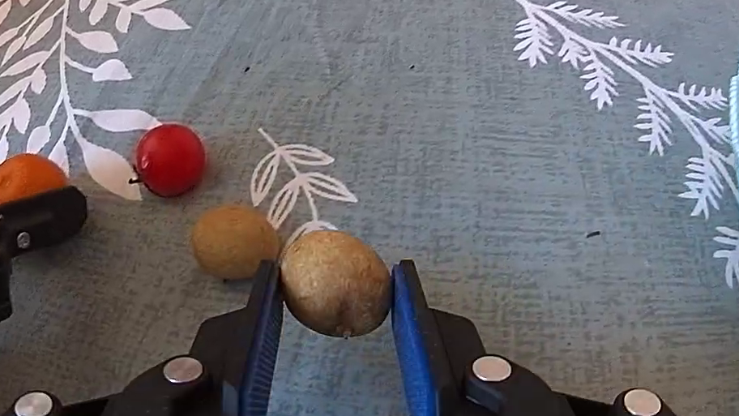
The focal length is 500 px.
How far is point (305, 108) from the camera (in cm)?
21.9
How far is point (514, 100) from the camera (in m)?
0.211
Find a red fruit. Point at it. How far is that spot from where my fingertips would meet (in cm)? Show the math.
Where the fingertips would meet: at (335, 290), depth ≈ 12.9 cm
Red fruit: at (168, 152), depth ≈ 18.1 cm
Forward = object depth - fingertip depth = 18.1 - 12.9 = 5.2 cm
Right of the fingertips ≈ -6.2 cm
Down from the fingertips ≈ -3.7 cm
Straight-line distance = √(forward² + right² + down²) = √(5.2² + (-6.2)² + (-3.7)²) = 8.9 cm
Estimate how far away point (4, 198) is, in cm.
15.3
